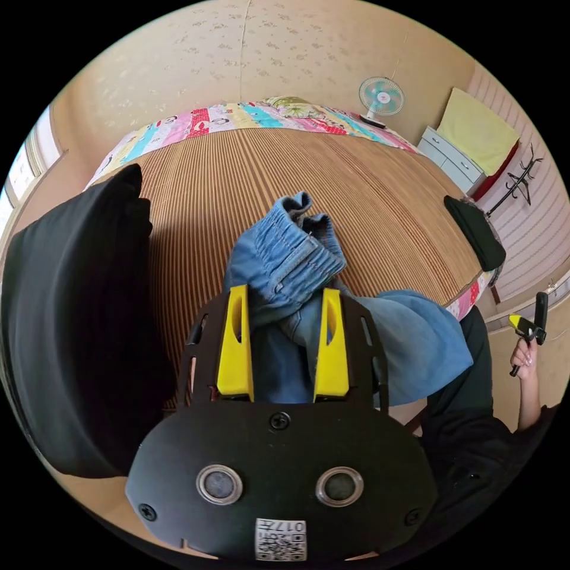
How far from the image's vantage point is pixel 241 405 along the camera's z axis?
0.05 m

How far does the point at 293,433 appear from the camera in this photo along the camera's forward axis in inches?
1.67

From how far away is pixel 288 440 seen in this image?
0.134 feet

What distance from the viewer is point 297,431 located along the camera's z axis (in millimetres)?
43

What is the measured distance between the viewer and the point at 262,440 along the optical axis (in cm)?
4.0

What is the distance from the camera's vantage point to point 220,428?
0.138ft
